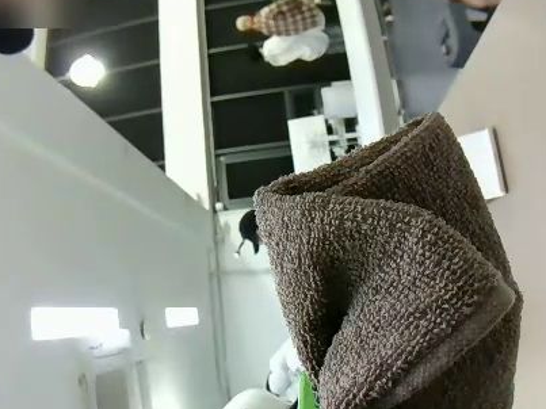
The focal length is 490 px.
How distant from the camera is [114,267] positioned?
3464 millimetres

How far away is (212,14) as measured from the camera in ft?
22.62

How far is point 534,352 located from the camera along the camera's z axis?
60.9cm

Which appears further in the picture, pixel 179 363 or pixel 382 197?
pixel 179 363

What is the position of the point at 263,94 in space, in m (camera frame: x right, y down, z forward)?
(-0.120, -1.556, 6.845)

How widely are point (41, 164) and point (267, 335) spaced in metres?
4.12

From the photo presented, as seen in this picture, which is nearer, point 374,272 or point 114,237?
point 374,272

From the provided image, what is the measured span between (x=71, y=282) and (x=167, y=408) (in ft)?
5.55

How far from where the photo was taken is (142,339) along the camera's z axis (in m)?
3.72

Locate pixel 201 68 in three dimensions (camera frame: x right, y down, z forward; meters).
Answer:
(-0.957, -1.877, 6.566)

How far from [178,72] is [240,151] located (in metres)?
1.39

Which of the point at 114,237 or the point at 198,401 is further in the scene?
the point at 198,401

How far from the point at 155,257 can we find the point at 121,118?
2.85 metres

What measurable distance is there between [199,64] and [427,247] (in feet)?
22.04

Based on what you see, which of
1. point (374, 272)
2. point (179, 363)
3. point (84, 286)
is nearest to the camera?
point (374, 272)

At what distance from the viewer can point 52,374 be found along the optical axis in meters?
2.40

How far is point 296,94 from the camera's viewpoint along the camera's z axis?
6806 millimetres

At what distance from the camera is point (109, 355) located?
3093 mm

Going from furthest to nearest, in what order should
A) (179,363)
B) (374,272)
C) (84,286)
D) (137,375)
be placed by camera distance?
1. (179,363)
2. (137,375)
3. (84,286)
4. (374,272)

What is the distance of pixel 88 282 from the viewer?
304.6 centimetres

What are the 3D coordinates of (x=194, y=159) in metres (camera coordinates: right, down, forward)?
(-1.023, -0.606, 6.430)

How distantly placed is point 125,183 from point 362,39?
245.8cm

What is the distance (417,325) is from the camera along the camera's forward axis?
0.11 meters
